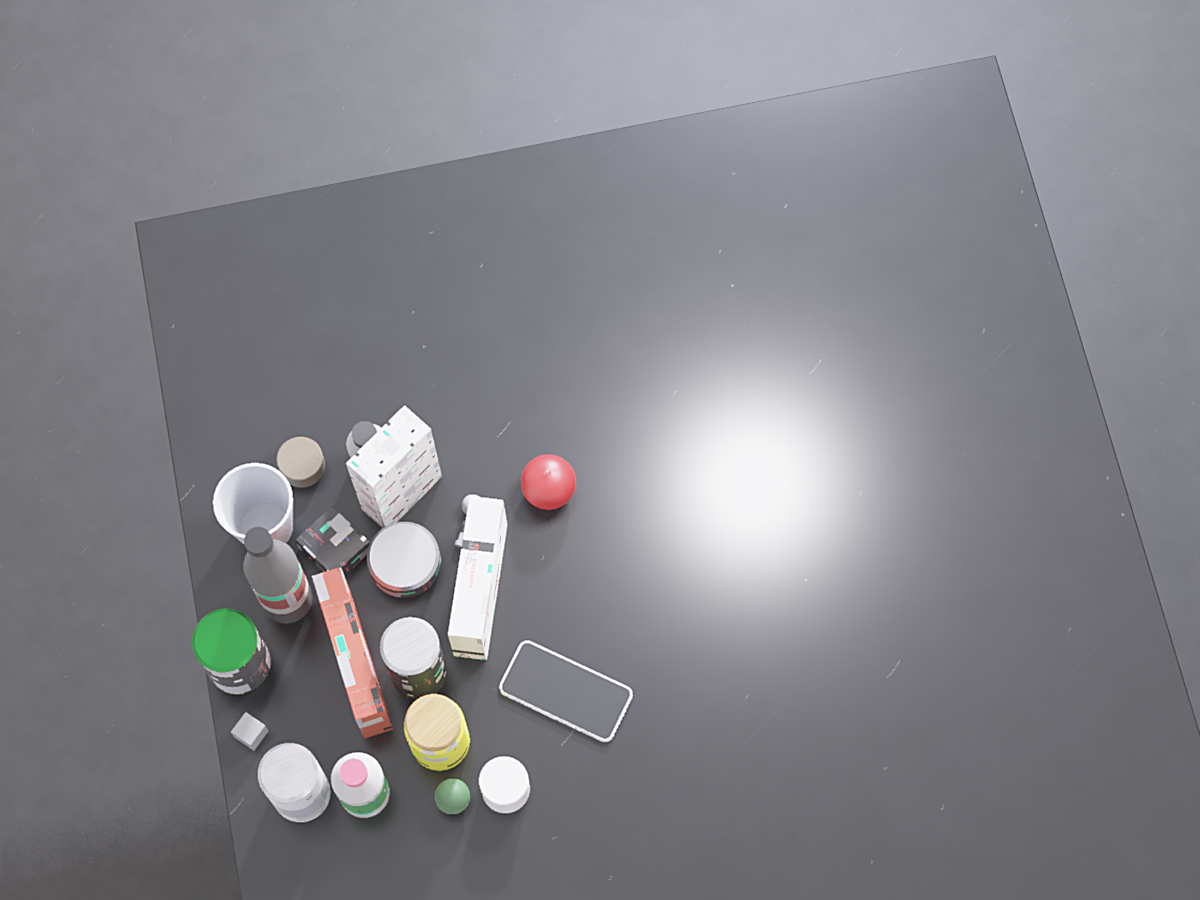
What does the box at 333,542 measure across? Reply in plain English.
=> Looks like 0.2 feet.
Does the width of the bottle at 360,785 exceed 0.42 feet? (Y/N)
=> N
Confirm or deny: the can at 413,657 is wider than 0.14 feet. (Y/N)
=> Y
Give me the depth of the ball at 452,796. Reply in plain English.
=> Approximately 8.7 feet.
